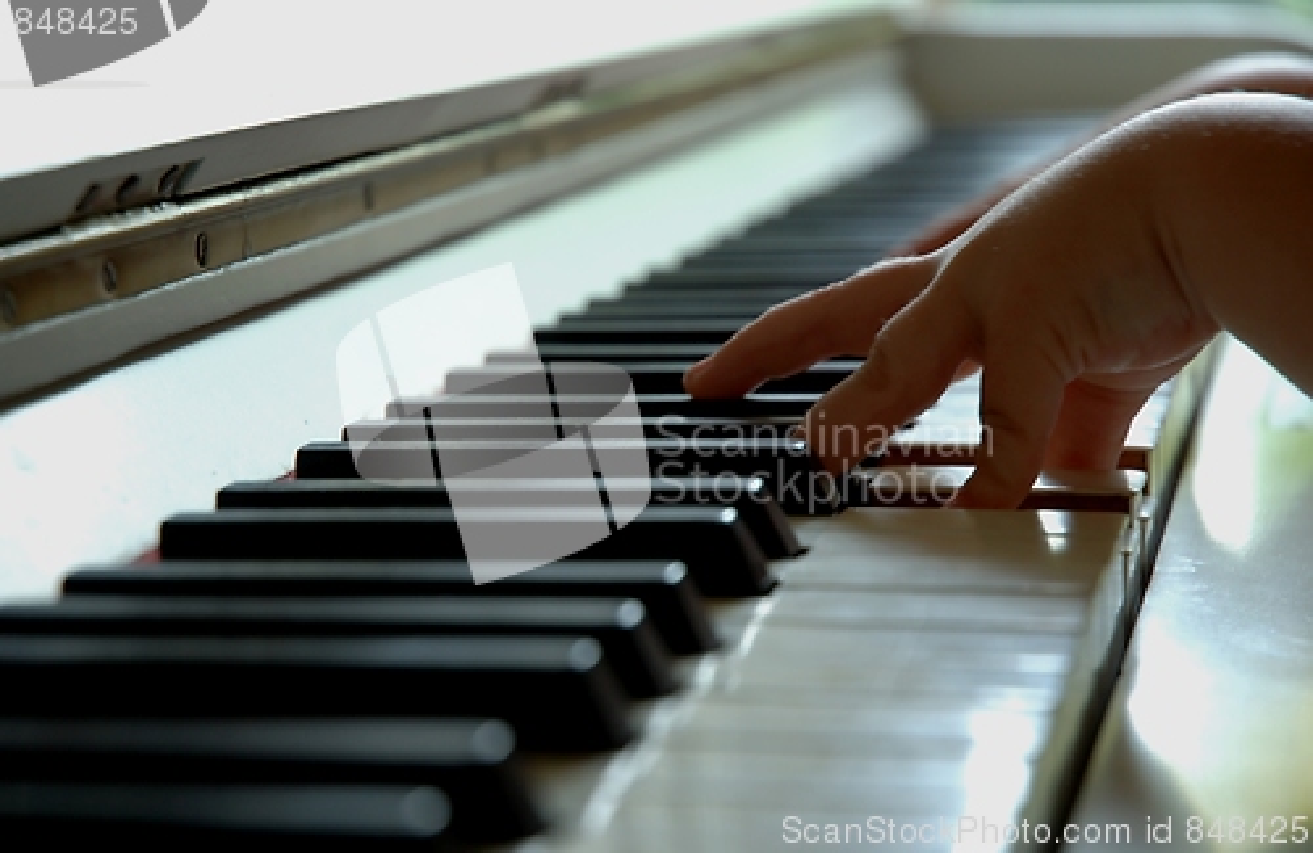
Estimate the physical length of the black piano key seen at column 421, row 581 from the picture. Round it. 0.09 m
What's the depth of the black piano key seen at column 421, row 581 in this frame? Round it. 0.39 m
